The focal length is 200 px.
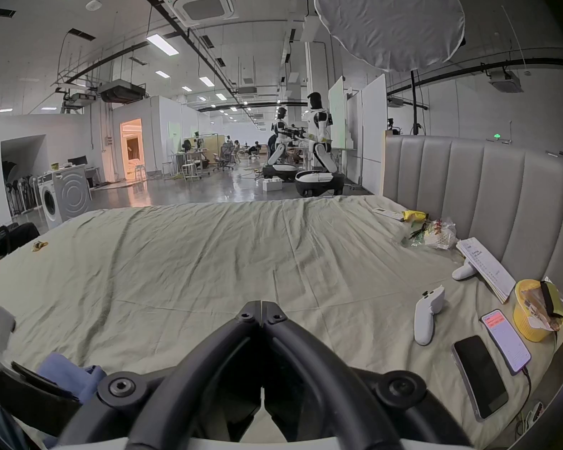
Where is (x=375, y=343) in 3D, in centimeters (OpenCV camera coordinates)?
(15.5, 18.9, 27.1)

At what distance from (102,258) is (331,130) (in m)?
4.054

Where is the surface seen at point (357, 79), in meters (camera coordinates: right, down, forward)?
(2.704, -4.860, 5.431)

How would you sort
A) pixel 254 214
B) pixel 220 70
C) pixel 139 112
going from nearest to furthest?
pixel 254 214 < pixel 139 112 < pixel 220 70

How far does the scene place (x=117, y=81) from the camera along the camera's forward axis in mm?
3750

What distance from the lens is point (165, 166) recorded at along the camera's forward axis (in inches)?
229.89

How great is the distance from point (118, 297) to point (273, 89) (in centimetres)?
821.5

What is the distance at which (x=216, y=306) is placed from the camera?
0.353 m

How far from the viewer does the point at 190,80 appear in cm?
579.0

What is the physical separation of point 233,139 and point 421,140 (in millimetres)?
6949

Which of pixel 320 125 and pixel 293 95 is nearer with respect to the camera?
pixel 320 125

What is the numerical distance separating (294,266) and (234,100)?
7945mm

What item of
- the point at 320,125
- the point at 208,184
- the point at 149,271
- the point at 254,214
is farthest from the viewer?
the point at 208,184

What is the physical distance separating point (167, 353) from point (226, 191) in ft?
12.068

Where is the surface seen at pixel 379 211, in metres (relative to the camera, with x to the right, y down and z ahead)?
(0.427, -0.057, 0.823)

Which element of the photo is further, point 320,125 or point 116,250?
point 320,125

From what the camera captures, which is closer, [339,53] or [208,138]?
[339,53]

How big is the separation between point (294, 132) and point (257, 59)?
5844 millimetres

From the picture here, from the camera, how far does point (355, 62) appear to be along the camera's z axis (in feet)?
16.934

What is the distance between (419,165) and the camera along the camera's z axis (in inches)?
28.44

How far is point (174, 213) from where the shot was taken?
86.4 cm

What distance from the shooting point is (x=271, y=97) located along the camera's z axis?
669.7 centimetres

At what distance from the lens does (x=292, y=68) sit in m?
5.804
